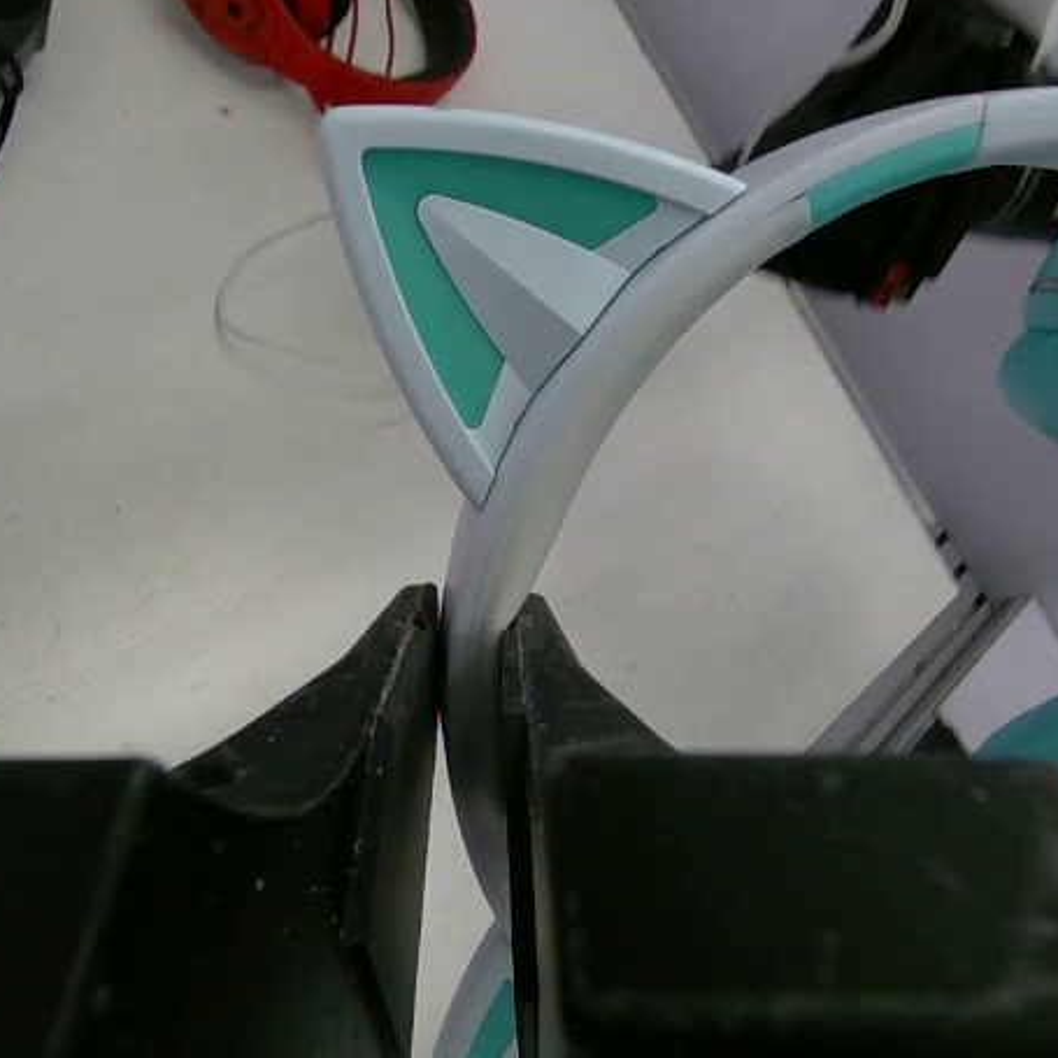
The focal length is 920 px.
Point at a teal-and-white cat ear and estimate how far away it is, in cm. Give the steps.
Position in the image: (491, 231)
Edges: (331, 114), (589, 328)
Apparent size = √((589 - 331)² + (328 - 114)²) = 335 px
Real size ≈ 4.1 cm
Distance from the camera = focal length × real size / apparent size = 920 × 4.1 / 335 = 11.3 cm
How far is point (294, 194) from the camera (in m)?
0.497
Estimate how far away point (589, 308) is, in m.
0.117
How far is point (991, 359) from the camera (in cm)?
70.3
